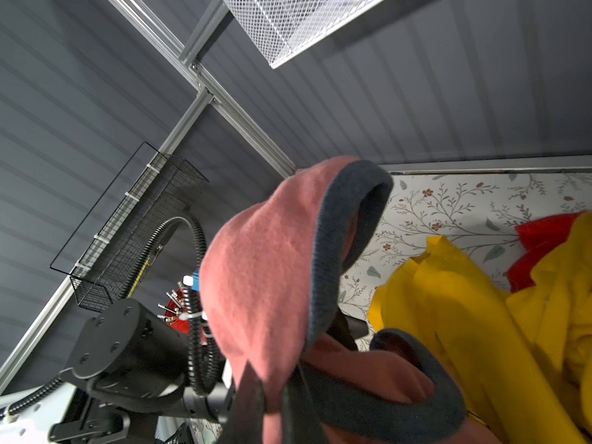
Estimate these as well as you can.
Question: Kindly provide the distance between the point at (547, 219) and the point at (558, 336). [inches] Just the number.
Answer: 8.8

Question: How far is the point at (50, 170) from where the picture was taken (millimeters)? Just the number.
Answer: 531

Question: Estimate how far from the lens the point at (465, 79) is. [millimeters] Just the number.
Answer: 388

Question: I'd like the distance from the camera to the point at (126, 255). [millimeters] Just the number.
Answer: 627

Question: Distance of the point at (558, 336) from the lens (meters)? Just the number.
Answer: 0.204

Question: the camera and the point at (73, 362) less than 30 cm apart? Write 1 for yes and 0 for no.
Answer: 1

